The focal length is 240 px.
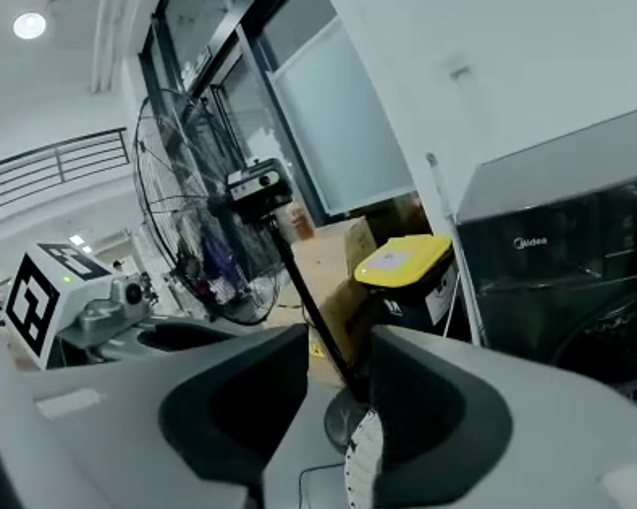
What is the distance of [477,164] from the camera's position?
838 millimetres

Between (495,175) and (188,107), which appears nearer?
(495,175)

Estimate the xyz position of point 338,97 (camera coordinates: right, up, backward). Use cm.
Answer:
(12.1, 102.2, -138.3)

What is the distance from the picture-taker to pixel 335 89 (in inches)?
53.90

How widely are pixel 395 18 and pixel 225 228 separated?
2.79 meters

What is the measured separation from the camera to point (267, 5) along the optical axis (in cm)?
130.1

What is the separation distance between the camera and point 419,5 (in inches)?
24.28

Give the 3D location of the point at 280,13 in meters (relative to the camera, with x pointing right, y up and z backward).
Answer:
(-0.344, 1.845, -1.338)

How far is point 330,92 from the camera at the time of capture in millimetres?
1403

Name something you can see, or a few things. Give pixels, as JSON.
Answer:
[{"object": "perforated basket wall", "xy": [359, 469]}]

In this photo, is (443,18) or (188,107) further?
(188,107)

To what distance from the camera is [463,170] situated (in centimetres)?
89.0

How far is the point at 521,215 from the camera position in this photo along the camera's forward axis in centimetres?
26.1

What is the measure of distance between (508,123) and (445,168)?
1.065 feet

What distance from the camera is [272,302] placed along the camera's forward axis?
1435mm

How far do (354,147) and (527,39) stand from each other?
45.42 inches

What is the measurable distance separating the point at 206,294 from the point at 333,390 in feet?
7.59

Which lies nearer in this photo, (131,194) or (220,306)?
(220,306)
